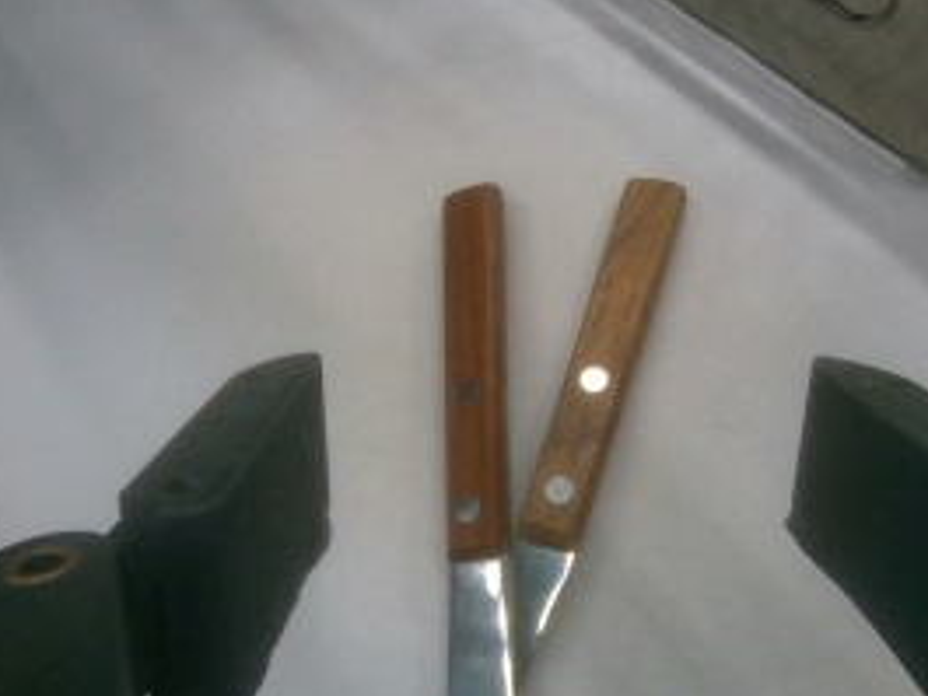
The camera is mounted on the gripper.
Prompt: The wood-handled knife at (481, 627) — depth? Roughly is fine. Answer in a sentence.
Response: The image puts the wood-handled knife at (481, 627) at a depth of 0.15 meters.

